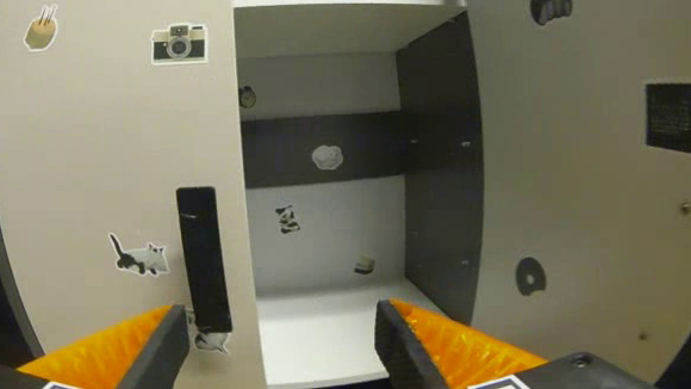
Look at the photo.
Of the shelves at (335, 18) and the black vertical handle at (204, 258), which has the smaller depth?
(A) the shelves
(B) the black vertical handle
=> B
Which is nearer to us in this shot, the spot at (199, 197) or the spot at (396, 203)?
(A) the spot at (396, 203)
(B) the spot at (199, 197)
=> B
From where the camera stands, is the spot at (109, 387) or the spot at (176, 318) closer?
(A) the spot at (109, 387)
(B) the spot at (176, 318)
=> A
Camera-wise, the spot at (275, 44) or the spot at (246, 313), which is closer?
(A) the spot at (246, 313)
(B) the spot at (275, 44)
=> A
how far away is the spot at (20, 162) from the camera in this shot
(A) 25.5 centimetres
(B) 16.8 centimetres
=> A
